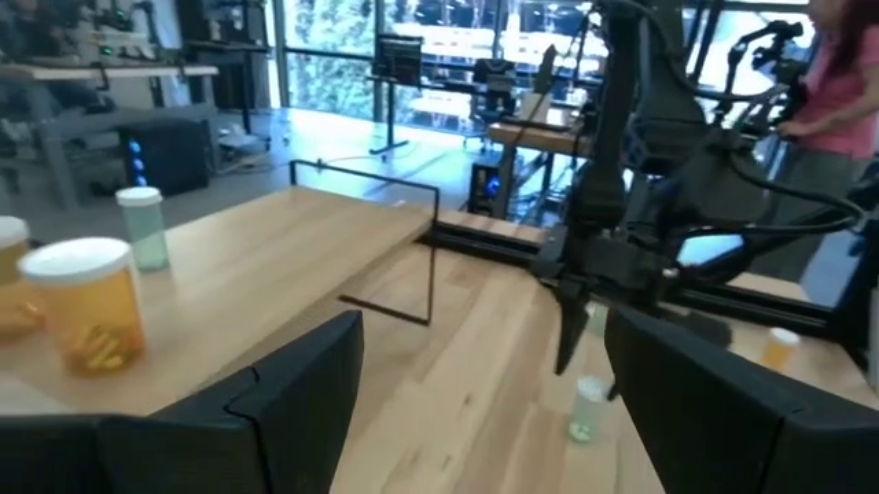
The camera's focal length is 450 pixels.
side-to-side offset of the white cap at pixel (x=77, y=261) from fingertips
left 19.5 cm

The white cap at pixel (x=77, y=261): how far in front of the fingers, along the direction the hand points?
about 11.0 cm

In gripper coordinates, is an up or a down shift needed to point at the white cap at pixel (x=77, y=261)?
down

